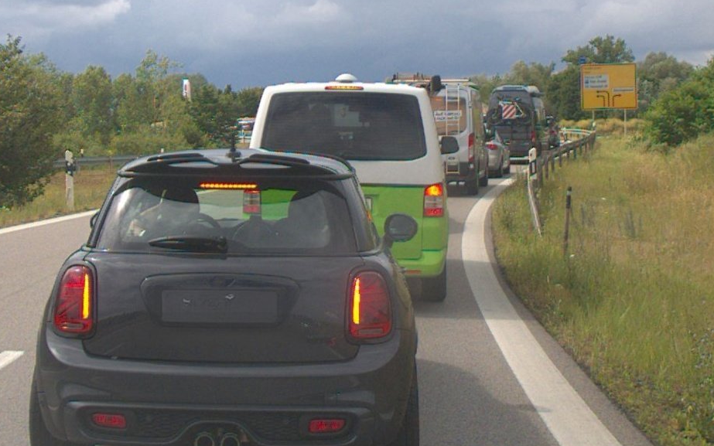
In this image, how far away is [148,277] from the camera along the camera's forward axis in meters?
5.27

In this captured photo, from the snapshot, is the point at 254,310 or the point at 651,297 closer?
the point at 254,310

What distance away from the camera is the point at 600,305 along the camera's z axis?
1089 centimetres

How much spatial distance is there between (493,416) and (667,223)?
13.5m

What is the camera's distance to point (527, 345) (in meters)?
9.24

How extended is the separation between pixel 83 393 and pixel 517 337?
490cm

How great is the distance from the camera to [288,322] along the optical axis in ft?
17.5

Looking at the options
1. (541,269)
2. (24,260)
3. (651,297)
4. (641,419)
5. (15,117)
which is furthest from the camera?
(15,117)

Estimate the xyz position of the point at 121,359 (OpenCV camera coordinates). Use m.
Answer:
(-1.00, 0.55, 5.29)

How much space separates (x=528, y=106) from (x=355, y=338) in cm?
4313

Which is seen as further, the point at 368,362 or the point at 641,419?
the point at 641,419

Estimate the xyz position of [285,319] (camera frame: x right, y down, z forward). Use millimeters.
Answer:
(-303, 384, 5237)

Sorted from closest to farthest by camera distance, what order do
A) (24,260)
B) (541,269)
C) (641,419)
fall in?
(641,419)
(541,269)
(24,260)

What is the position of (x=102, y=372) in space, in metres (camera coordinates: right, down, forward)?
(-1.08, 0.60, 5.28)

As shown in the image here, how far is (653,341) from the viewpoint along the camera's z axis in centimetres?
931

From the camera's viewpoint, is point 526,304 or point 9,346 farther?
point 526,304

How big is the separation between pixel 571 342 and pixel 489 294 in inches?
98.8

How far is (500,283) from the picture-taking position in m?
13.0

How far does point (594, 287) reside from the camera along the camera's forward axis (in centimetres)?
1238

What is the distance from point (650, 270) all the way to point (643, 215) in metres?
8.52

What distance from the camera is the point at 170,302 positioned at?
17.3ft

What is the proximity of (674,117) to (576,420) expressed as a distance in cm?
6669

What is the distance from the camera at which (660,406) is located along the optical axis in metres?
7.52
